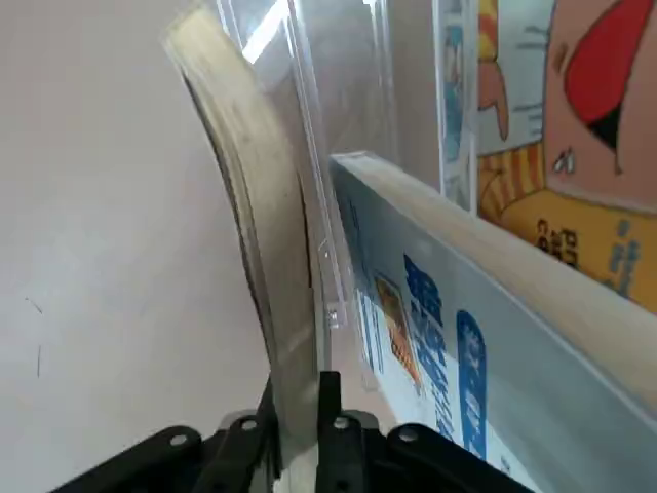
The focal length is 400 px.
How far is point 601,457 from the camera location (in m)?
0.078

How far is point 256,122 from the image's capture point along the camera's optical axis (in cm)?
11.0

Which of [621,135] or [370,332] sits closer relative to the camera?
[621,135]

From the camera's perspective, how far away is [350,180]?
210mm

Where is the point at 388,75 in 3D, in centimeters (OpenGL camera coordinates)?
(4.4, 13.0, -29.8)

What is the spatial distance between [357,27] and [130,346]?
1.222ft

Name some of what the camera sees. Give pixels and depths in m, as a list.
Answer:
- book (257, 206): 0.109 m

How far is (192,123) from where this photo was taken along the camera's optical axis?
0.314 m

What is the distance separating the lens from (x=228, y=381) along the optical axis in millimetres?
442

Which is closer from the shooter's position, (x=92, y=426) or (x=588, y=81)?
(x=588, y=81)

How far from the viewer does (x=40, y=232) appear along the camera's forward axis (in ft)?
1.159

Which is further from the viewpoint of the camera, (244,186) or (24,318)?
(24,318)

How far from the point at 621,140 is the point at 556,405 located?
59mm

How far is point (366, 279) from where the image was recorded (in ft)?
0.778

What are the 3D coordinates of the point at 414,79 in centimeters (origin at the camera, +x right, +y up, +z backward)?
(6.4, 12.8, -29.9)

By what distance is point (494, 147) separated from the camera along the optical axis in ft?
0.426

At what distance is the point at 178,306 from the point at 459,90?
0.340 m

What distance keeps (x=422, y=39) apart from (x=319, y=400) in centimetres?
26.6
